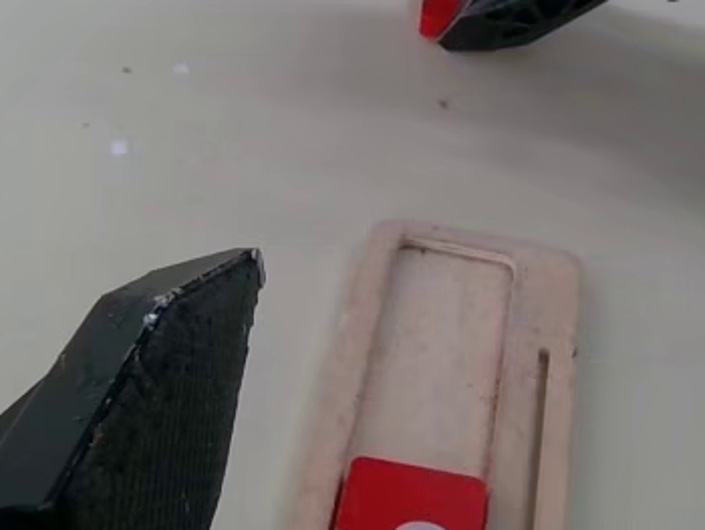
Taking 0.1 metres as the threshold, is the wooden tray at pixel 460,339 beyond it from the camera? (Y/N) Y
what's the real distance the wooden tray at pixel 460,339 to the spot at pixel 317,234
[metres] Best guess: 0.048 metres.
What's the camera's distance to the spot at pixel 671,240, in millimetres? Approximately 223 millimetres.
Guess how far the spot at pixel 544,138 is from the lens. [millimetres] I'd say 241 millimetres.
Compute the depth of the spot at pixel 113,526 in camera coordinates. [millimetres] Looks like 69 millimetres.
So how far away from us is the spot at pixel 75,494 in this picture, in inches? I'd say 2.5 inches.
